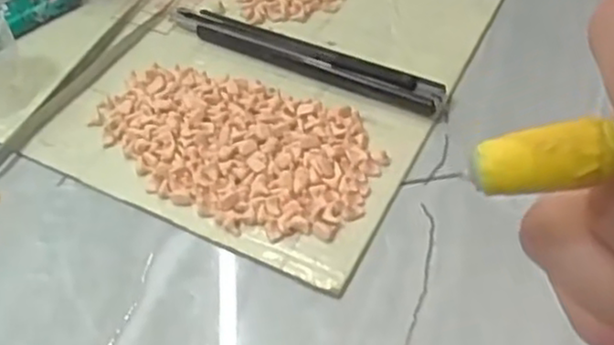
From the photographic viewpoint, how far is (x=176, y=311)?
237 millimetres

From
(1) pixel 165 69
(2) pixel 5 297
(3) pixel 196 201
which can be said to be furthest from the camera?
(1) pixel 165 69

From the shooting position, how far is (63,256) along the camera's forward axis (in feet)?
0.818

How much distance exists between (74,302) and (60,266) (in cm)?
1.7

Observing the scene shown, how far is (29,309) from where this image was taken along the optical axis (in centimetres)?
23.5

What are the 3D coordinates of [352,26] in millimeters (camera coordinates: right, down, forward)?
(21, -70, 340)

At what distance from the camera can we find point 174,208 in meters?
0.262

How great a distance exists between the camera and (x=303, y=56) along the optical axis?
0.311m

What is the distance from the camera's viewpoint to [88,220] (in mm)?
260

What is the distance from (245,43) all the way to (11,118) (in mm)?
110

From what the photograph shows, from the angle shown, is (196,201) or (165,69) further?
(165,69)

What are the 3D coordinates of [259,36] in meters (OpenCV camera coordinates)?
(-0.022, -0.063, 0.321)

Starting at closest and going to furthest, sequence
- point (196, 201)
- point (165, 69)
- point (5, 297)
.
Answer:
point (5, 297) → point (196, 201) → point (165, 69)

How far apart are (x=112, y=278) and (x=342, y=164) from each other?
95 mm

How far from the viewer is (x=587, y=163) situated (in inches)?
5.14

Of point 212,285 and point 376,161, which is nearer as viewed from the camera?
point 212,285

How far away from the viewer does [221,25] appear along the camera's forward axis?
33.0 centimetres

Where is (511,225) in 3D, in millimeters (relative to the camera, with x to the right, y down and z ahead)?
(71, 18, 266)

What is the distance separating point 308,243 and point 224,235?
0.099ft

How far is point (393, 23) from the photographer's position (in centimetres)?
34.1
